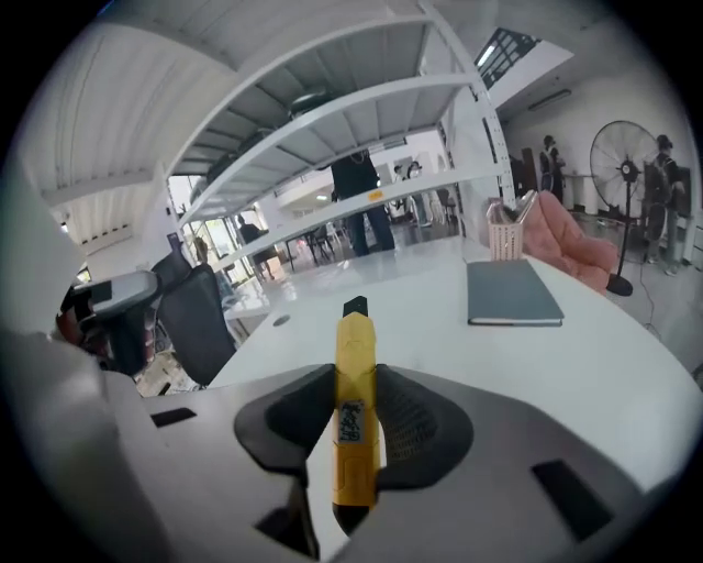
I want the depth gap: how far behind the spot at pixel [490, 296] is the spot at pixel [243, 362]?
7.5 centimetres.
How far into the scene is the spot at pixel [442, 331], counting from the camera?
25.7 centimetres.
The spot at pixel [462, 156] to the spot at pixel [442, 331], how far?
131.2 centimetres.
How much more remote from the camera is the spot at pixel [471, 225] than the spot at pixel [462, 156]?
24.2 centimetres.
Camera distance of the spot at pixel [386, 297]?
41.1 centimetres.
distance camera the spot at pixel [421, 313]
31.5 centimetres.
What's the length of the vector from the spot at pixel [490, 296] to the spot at pixel [386, 297]?
23.2 centimetres.
